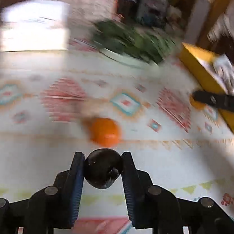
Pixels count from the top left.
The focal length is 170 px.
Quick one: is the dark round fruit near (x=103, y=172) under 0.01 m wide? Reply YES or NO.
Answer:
NO
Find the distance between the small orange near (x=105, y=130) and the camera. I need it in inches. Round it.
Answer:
7
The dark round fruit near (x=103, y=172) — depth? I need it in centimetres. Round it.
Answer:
11
